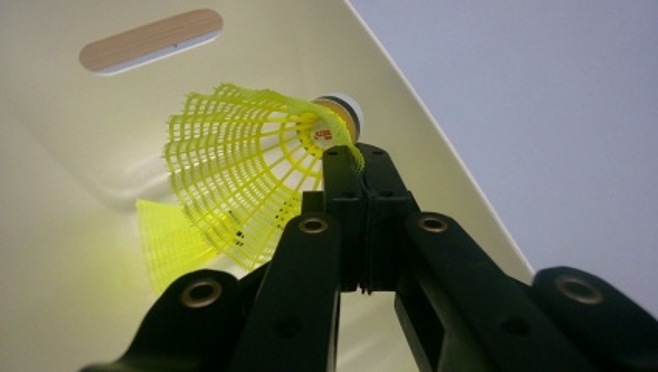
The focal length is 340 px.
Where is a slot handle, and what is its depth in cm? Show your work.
Location: (151, 39)
Opposite edges: (146, 26), (157, 60)
Size in the image = √((157 − 146)² + (60 − 26)²) = 36 px
Actual size ≈ 2.1 cm
Distance from the camera = focal length × actual size / size in the image = 340 × 2.1 / 36 = 19.8 cm
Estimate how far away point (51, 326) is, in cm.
22.2
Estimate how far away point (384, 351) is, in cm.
23.8
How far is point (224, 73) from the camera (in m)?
0.249
